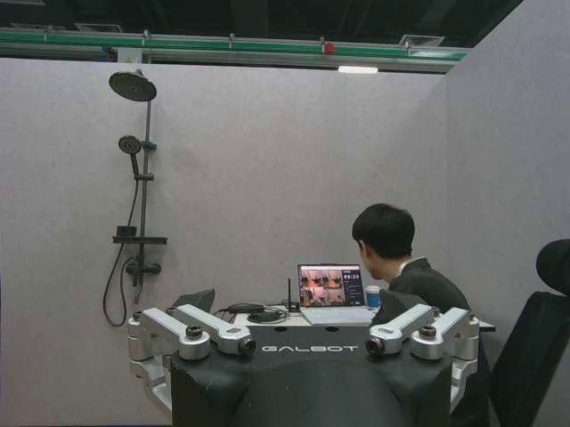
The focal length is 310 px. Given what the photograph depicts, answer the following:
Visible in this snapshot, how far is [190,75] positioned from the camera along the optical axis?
191.0cm

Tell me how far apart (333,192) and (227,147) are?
72.3 centimetres

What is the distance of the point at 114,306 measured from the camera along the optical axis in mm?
1770

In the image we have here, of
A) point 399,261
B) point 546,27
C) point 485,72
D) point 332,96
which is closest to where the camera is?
point 399,261

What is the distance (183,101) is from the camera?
1.90 meters

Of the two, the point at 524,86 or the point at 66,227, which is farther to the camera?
the point at 66,227

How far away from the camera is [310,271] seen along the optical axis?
1684 mm

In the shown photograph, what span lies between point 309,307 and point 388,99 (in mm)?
1419

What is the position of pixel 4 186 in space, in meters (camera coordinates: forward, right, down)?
(1.760, -1.626, -0.088)

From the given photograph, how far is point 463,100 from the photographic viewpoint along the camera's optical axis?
1.87 metres

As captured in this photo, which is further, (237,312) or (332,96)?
(332,96)

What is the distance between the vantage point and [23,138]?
70.29 inches

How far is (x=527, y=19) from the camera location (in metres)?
1.42

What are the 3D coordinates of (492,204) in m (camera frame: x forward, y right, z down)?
(1.603, 1.091, 0.013)

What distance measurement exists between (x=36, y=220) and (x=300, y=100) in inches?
68.43

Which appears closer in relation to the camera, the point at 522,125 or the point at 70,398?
the point at 522,125

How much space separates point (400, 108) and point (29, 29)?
12.984 feet

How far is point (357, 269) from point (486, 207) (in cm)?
76.7

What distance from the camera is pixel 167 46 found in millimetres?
3326

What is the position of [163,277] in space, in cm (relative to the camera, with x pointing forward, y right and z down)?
(180.3, -71.1, 44.4)

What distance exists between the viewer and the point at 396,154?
6.683 feet

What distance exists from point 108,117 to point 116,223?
2.108ft

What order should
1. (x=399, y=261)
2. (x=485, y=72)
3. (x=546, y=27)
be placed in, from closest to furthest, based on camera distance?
(x=399, y=261) < (x=546, y=27) < (x=485, y=72)
